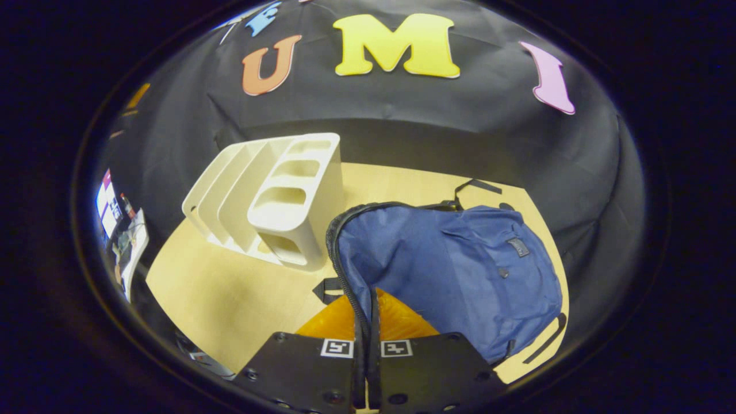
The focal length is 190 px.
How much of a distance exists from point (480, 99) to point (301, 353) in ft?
2.084

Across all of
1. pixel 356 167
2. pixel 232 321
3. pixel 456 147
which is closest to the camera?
pixel 232 321

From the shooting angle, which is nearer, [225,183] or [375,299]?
[375,299]

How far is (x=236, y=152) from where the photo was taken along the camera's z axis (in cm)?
40.9

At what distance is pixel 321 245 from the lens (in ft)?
1.067

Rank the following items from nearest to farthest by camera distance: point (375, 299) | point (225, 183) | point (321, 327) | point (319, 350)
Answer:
point (319, 350) → point (321, 327) → point (375, 299) → point (225, 183)

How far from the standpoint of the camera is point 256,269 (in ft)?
1.223

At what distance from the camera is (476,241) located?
0.295m

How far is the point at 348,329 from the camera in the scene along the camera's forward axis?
0.088m

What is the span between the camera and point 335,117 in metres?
0.538

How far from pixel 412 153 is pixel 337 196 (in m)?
0.335

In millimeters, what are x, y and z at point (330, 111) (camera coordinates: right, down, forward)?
(-115, -434, 524)

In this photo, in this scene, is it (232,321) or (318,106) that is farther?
(318,106)

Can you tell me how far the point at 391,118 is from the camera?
489 millimetres

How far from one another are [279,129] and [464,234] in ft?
2.515

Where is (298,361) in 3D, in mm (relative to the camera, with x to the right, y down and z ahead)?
(-27, 62, 53)

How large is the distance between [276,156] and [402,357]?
1.794 feet

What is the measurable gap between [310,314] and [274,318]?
0.257 feet

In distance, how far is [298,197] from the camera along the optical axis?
0.330 m

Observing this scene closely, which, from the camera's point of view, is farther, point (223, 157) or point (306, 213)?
point (223, 157)

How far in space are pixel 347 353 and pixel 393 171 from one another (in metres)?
0.627

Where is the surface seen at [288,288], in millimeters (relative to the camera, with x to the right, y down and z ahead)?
(-152, 145, 339)

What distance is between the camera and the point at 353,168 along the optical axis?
652 millimetres
